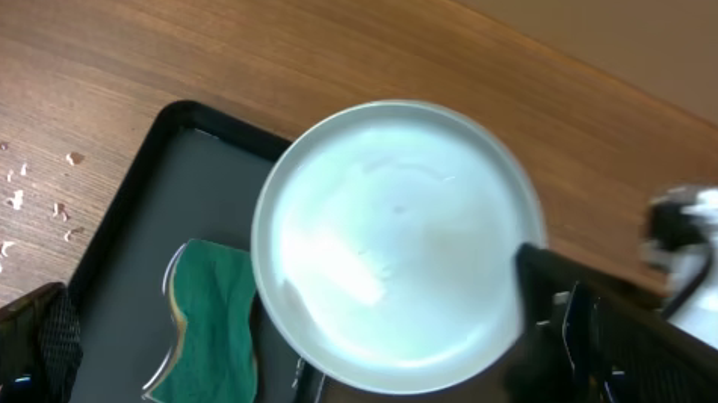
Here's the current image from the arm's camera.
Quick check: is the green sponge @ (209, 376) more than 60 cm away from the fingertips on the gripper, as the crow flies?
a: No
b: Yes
a
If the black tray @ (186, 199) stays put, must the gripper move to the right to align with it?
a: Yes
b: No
b
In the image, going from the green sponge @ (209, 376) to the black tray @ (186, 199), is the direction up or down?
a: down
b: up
b
